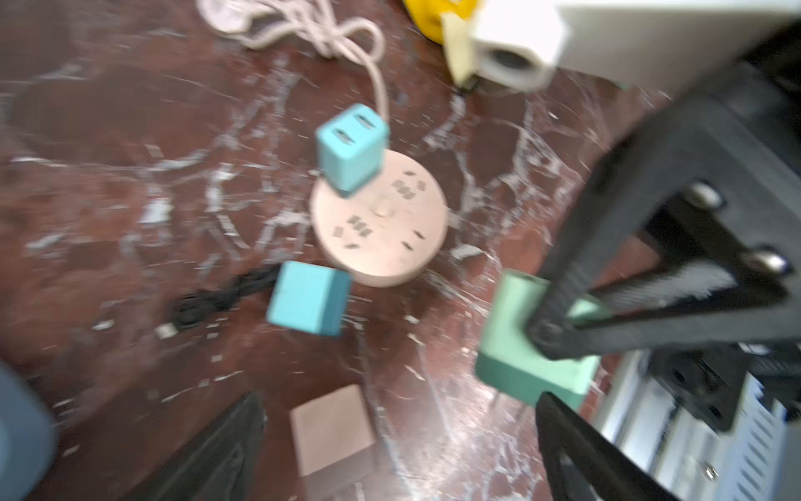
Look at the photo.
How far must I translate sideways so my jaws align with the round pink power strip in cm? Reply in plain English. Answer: For the round pink power strip: 1.3 cm to the left.
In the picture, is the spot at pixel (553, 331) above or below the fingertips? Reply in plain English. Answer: The spot at pixel (553, 331) appears above the fingertips in the picture.
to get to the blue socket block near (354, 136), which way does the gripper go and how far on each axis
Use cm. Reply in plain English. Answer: 2.7 cm to the left, 6.8 cm up and 12.2 cm forward from the fingertips.
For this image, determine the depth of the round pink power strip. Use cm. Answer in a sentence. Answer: I'd say 20.5 cm.
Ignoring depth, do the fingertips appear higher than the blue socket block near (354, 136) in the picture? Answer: No.
